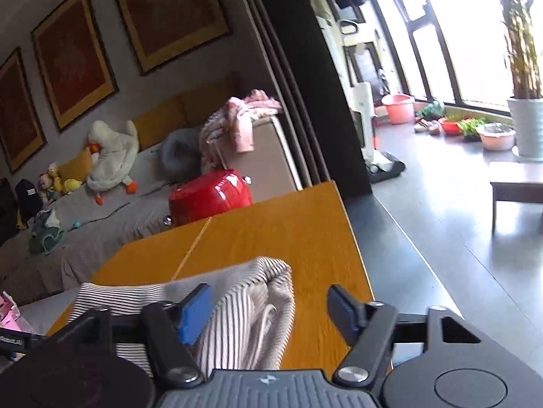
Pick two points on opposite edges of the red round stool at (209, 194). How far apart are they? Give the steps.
Real size: about 24.3 cm
Endpoints: (169, 206), (246, 183)
Size in pixels = sqrt((246 - 169)^2 + (206 - 183)^2) = 80 px
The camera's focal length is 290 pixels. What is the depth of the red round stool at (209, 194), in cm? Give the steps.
Depth = focal length * real size / size in pixels = 290 * 24.3 / 80 = 88.1 cm
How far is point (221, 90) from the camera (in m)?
1.71
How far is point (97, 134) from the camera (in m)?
1.83
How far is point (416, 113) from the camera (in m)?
3.11
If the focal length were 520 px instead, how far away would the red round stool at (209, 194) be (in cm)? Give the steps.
Depth = focal length * real size / size in pixels = 520 * 24.3 / 80 = 157.9 cm
